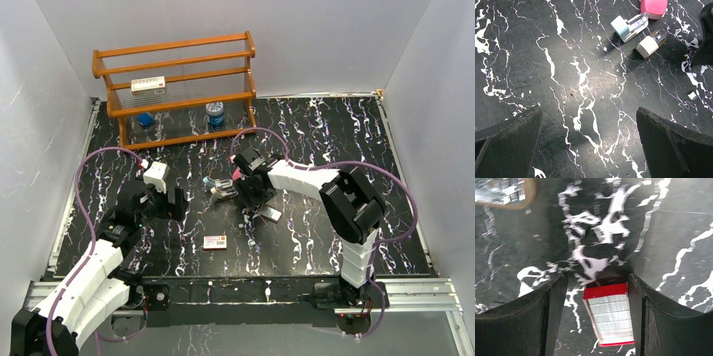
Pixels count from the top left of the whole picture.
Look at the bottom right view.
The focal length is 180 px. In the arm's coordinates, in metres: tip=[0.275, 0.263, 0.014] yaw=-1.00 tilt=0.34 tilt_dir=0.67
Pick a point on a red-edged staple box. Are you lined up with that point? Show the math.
Red-edged staple box: at (610, 314)
Where the gripper would land: (595, 276)
Offset right in the image ≈ 0.013 m
Offset up in the image ≈ -0.033 m
Image right, in the arm's axes = (cos(yaw), sin(yaw)) = (cos(-1.00), sin(-1.00)) = (0.540, -0.841)
Image up, in the arm's axes = (-sin(yaw), cos(yaw)) = (0.841, 0.540)
Move = offset right × image right + offset up × image up = 0.013 × (0.540, -0.841) + (-0.033) × (0.841, 0.540) = (-0.021, -0.029) m
Target = tip + move = (0.275, 0.263) + (-0.021, -0.029) = (0.254, 0.234) m
Length of the move = √((-0.021)² + (-0.029)²) = 0.036 m
Lined up (within 0.02 m)? 0.036 ≥ 0.02, so no
